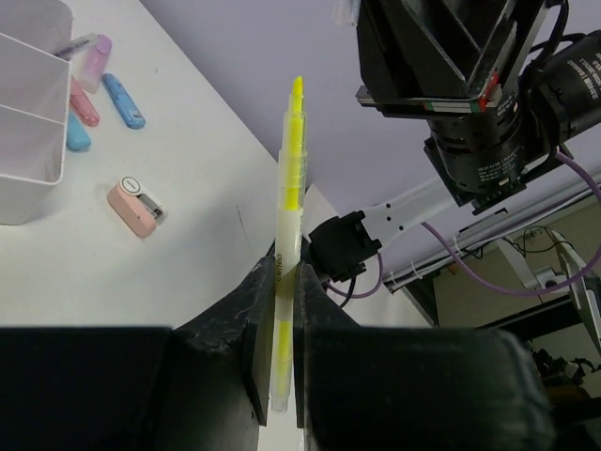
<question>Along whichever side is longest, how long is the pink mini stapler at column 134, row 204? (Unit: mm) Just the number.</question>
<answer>60</answer>
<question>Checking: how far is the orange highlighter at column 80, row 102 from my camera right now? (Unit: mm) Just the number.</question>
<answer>432</answer>
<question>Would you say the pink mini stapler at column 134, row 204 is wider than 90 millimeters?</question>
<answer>No</answer>
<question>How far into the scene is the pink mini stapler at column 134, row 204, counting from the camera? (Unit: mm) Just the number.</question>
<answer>401</answer>
